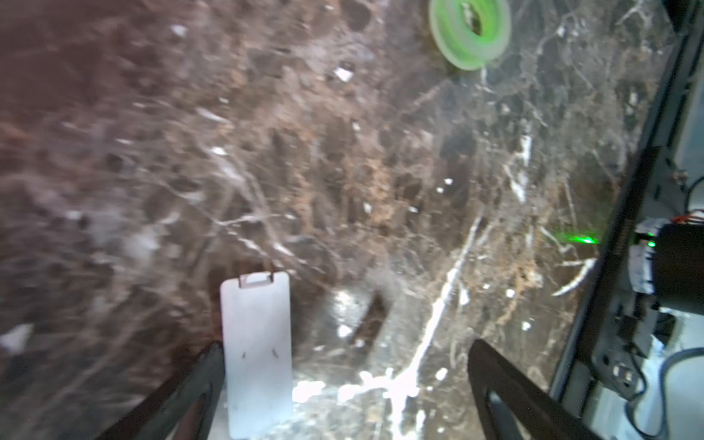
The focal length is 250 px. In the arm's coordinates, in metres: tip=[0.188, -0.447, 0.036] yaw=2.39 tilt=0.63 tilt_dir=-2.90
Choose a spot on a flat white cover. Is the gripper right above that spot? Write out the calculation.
Flat white cover: pixel (257, 354)
Going straight down, the gripper lands at: (325, 332)
Offset right in the picture ~ -0.029 m
Offset up in the picture ~ -0.001 m
Picture right, in the arm's axes = (cos(yaw), sin(yaw)) = (cos(2.39), sin(2.39)) = (-0.731, 0.683)
Picture up, in the arm's axes = (-sin(yaw), cos(yaw)) = (-0.683, -0.731)
Move = offset right * picture right + offset up * picture up = -0.029 * (-0.731, 0.683) + (-0.001) * (-0.683, -0.731) = (0.022, -0.019) m
New position = tip + move = (0.188, -0.447) + (0.022, -0.019) = (0.210, -0.466) m
Distance to move = sqrt(0.022**2 + (-0.019)**2) = 0.029 m
Lined up (within 0.02 m)? 0.029 >= 0.02, so no
